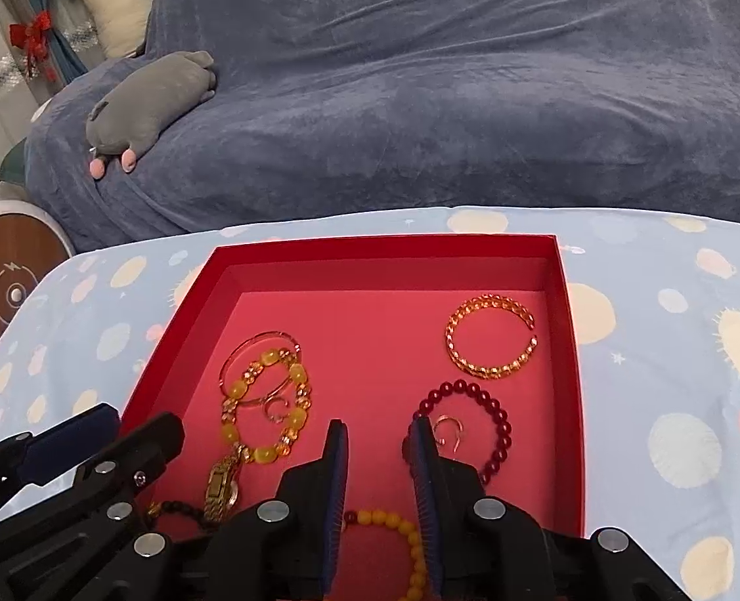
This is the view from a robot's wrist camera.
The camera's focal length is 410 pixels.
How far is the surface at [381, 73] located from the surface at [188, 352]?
79.6 cm
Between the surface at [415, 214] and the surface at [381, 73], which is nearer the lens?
the surface at [415, 214]
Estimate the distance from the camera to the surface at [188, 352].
26.2 cm
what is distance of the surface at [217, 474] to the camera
20.8 cm
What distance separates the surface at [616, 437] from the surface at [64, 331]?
52.5 cm
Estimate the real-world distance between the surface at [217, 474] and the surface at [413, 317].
16.0 cm
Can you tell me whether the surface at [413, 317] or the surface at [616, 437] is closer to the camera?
the surface at [616, 437]
